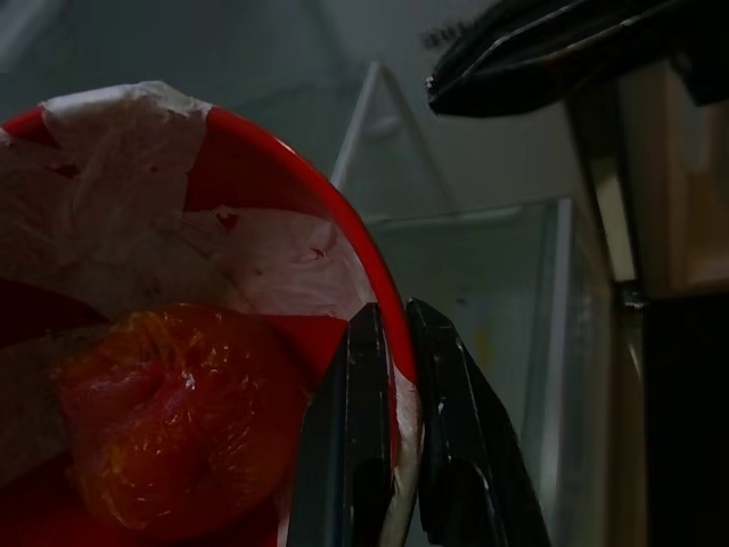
Work out how far the spot at pixel (325, 327) is from the camera's viewpoint. Roughly is fine.
Answer: 0.13m
Work out how far the orange-red fruit at pixel (171, 416) is from the camera's viewpoint. Roughly is fine.
Answer: 0.11m
Work out how far the spot at pixel (624, 279) is from the camera's viewpoint. Roughly is fine.
Answer: 0.62m
Work out how far the spot at pixel (374, 74) is from the camera's viewpoint. Roughly is fine.
Answer: 0.38m
